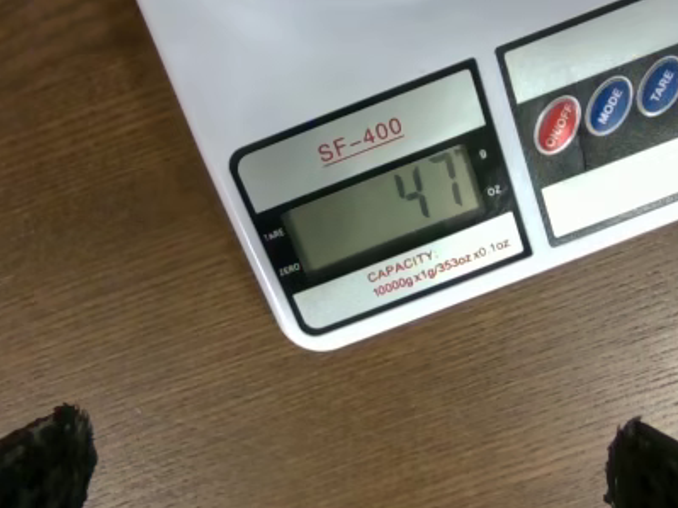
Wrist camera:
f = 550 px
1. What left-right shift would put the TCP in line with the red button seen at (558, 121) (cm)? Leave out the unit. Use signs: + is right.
5.3
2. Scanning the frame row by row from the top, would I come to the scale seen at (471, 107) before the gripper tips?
yes
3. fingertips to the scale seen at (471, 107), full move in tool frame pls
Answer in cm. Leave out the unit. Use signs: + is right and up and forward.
[3.0, 4.3, 7.6]
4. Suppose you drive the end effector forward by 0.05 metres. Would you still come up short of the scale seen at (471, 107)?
yes
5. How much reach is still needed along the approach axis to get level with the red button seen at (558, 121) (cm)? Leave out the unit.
7.7
